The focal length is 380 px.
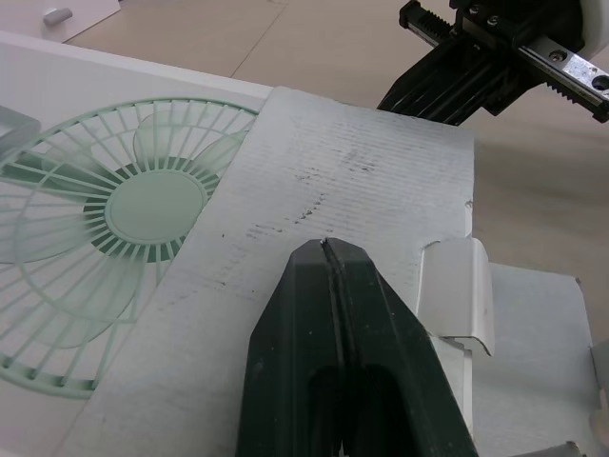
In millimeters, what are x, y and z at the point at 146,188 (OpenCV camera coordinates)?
(-50, -12, 118)

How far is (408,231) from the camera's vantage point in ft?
0.371

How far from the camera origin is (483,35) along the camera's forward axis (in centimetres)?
15.5

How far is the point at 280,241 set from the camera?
0.108 meters

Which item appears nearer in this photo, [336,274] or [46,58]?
[336,274]

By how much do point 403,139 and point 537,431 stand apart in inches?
5.15

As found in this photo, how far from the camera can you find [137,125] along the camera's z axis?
0.136 m

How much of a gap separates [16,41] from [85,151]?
9.1 cm

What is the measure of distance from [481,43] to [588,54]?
4.4 centimetres

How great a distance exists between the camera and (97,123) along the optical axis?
13.6 cm

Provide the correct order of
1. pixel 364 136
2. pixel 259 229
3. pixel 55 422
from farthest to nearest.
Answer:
1. pixel 364 136
2. pixel 259 229
3. pixel 55 422

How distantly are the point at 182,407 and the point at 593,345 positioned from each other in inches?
7.56

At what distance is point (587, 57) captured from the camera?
156 millimetres

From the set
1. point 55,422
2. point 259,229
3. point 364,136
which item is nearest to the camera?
point 55,422

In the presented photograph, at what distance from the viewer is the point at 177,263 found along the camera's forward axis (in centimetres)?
10.2

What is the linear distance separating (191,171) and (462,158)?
9.6 cm

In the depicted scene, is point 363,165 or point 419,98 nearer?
point 363,165

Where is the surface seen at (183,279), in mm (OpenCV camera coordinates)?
(-32, 13, 99)

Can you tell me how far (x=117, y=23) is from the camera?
0.382 metres

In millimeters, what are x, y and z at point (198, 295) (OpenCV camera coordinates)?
(-27, 17, 96)

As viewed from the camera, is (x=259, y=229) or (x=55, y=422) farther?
(x=259, y=229)

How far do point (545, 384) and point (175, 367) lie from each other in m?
0.162

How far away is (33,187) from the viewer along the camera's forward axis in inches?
4.54
